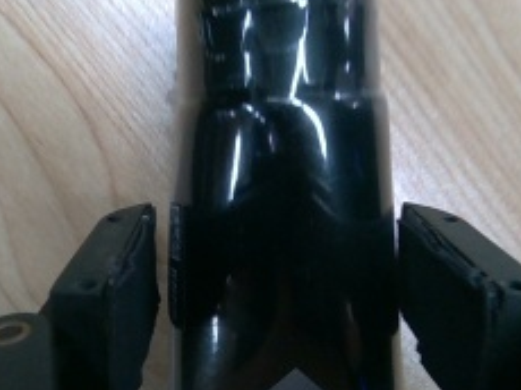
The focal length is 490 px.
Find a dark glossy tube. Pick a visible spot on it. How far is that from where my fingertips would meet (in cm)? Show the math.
Where the fingertips would meet: at (273, 241), depth: about 11.2 cm
Dark glossy tube: at (279, 246), depth: about 7.3 cm
Forward = object depth - fingertip depth = 7.3 - 11.2 = -3.9 cm
Right of the fingertips: about -0.2 cm
Down from the fingertips: about -0.2 cm
Straight-line distance = sqrt(forward^2 + right^2 + down^2) = sqrt((-3.9)^2 + (-0.2)^2 + (-0.2)^2) = 3.9 cm
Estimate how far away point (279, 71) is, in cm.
8.2
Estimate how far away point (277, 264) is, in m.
0.073
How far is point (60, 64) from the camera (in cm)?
11.3
